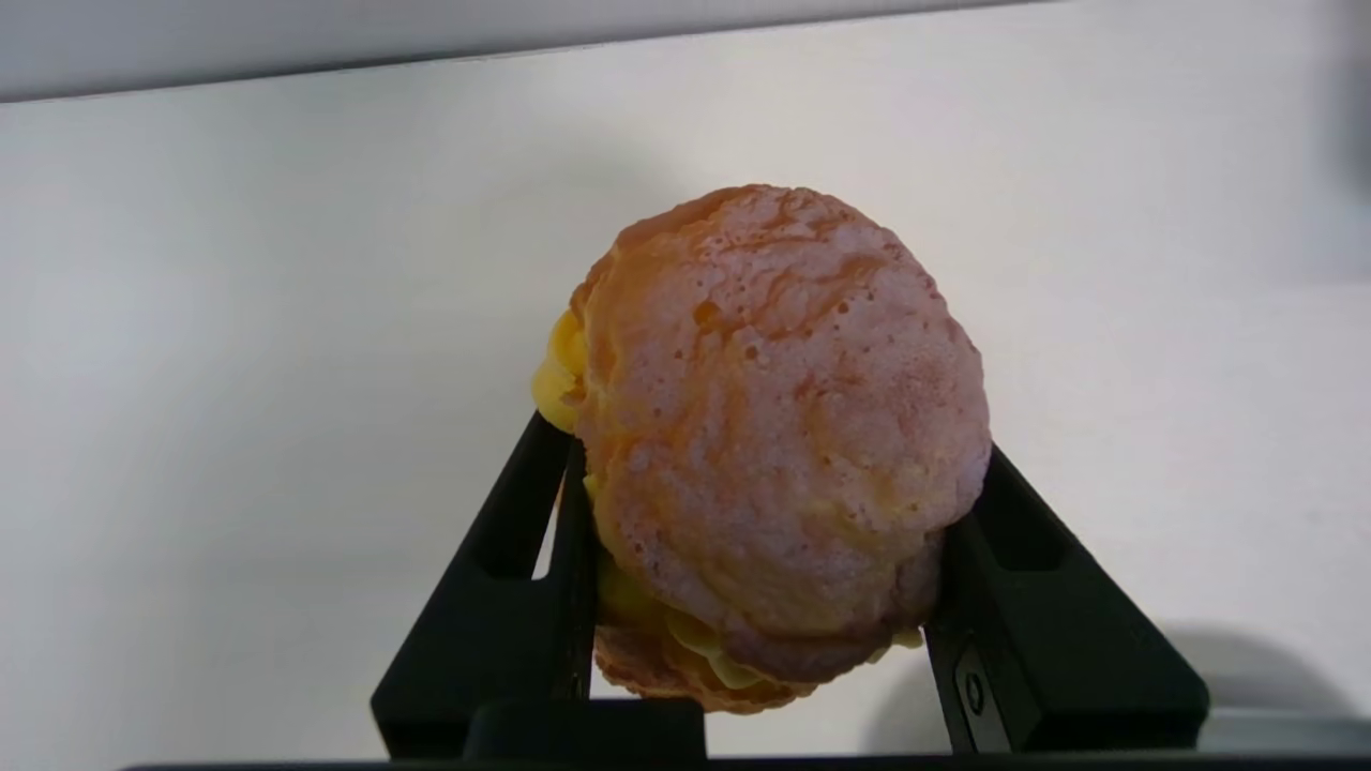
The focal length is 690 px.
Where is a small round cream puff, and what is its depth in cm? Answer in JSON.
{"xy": [771, 428], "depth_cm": 8.7}
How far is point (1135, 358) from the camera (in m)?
0.192
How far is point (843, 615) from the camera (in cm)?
8.8
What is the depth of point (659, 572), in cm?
8.9
